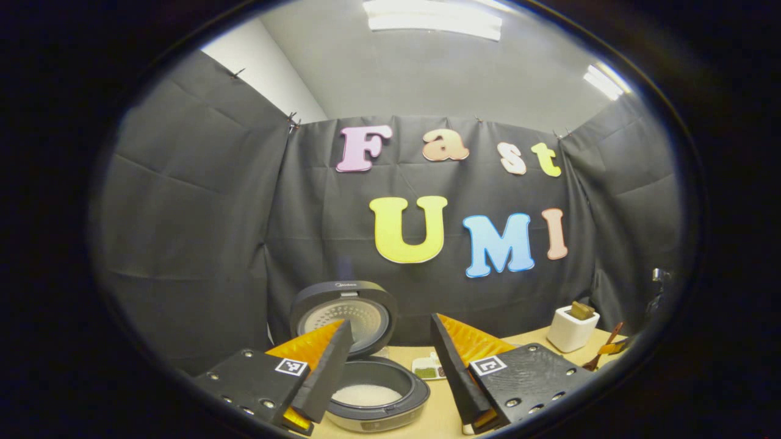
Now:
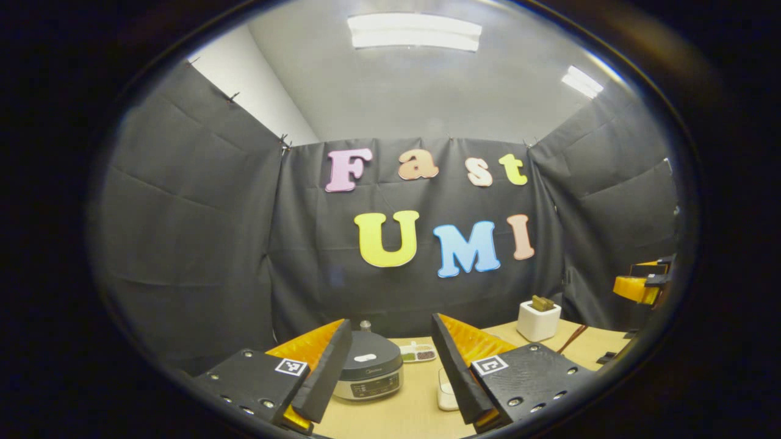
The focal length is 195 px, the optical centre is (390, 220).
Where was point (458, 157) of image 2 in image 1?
[488, 141]
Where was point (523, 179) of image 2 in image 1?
[557, 171]
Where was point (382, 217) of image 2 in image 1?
[403, 202]
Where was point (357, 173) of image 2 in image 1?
[375, 151]
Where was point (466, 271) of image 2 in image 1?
[498, 270]
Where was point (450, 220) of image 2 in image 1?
[482, 210]
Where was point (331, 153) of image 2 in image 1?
[344, 130]
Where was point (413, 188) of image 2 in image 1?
[439, 170]
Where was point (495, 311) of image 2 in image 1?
[525, 316]
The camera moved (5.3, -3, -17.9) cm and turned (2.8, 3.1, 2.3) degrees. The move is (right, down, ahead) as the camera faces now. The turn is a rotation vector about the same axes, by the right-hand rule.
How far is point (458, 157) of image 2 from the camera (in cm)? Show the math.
Same point in image 1: (488, 141)
Lens distortion: too large to triangulate
Depth by eye ≈ 119.6 cm
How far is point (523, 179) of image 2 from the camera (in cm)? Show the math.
Same point in image 1: (557, 171)
Lens distortion: too large to triangulate
Depth by eye ≈ 112.2 cm
